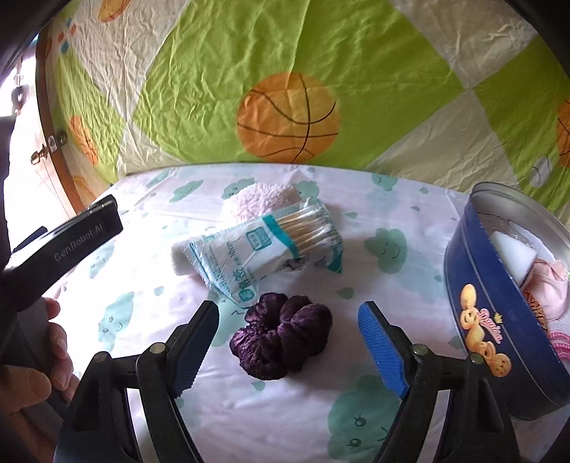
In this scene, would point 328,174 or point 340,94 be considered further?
point 328,174

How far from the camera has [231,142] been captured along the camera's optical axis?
1.020 feet

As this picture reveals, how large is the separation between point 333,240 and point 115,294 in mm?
221

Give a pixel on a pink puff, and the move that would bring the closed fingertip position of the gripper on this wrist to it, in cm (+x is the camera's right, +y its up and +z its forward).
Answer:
[257,199], offset (-3.0, 8.0, 7.6)

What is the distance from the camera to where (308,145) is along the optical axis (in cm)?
29.5

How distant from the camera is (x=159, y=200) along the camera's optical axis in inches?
12.03

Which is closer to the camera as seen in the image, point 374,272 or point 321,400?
point 321,400

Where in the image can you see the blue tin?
[499,342]

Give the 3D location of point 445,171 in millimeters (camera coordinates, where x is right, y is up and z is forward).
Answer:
(250, 117, 266)

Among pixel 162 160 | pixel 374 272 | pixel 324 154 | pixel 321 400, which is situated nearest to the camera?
pixel 321 400

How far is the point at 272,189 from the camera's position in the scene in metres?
0.225

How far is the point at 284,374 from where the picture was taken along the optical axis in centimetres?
10.8

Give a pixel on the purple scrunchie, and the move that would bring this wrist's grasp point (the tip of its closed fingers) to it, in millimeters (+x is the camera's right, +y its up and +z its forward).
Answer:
[281, 335], offset (-4, -14, -14)

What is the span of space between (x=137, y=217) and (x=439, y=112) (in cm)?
45.9

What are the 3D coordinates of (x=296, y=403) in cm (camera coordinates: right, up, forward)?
(0.6, -9.5, 10.7)

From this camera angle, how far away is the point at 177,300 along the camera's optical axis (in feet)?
0.549

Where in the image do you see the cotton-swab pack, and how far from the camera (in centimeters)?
[264, 242], 15.2 centimeters

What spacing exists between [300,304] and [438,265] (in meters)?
0.146

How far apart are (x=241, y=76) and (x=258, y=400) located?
34.0cm

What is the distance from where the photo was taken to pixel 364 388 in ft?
0.358

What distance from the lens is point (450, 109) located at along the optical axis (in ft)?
0.620

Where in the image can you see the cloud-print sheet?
[356,420]
